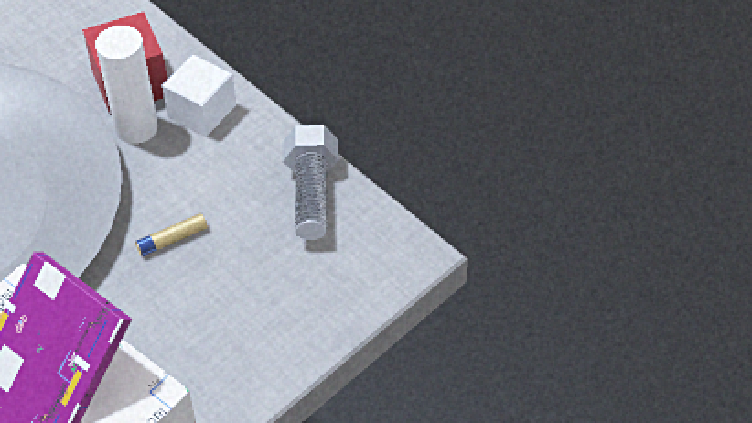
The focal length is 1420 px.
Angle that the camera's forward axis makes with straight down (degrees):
37
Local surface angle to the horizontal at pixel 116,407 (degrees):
0
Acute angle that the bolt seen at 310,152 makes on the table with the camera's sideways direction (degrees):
88
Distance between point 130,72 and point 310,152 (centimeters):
12.2
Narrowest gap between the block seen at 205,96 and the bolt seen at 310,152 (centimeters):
5.3
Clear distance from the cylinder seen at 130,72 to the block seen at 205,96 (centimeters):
0.8
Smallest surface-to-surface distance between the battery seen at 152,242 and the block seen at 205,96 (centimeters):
6.7
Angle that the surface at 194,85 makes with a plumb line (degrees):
90
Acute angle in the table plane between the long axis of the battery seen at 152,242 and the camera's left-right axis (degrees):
29
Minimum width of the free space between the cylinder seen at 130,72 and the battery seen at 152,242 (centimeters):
7.6
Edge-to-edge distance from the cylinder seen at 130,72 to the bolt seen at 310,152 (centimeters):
8.8
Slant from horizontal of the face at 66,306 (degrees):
43
